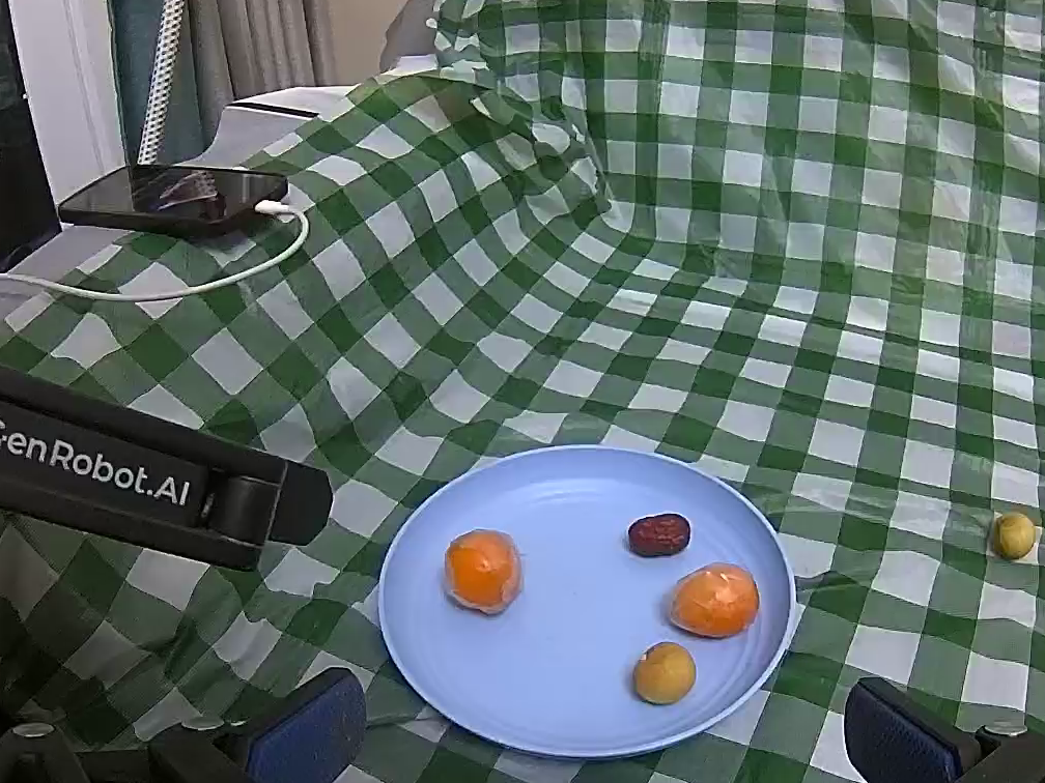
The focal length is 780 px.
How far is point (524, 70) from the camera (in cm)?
65.9
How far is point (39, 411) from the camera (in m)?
0.090
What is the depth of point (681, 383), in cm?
53.0
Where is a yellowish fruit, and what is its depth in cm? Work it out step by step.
Location: (661, 676)
Edges: (641, 697), (686, 652)
Apparent size = sqrt((686 - 641)^2 + (697 - 652)^2) = 64 px
Actual size ≈ 2.8 cm
Distance from the camera = focal length * actual size / apparent size = 780 * 2.8 / 64 = 34.1 cm
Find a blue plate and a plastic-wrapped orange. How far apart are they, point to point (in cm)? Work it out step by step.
Blue plate: pixel (535, 676), depth ≈ 34.6 cm
Plastic-wrapped orange: pixel (713, 602), depth ≈ 35.2 cm
Gap across the image ≈ 8.8 cm
Depth gap = 35.2 - 34.6 = 0.6 cm
Straight-line distance = sqrt(gap across the image^2 + depth gap^2) = sqrt(8.8^2 + 0.6^2) = 8.8 cm
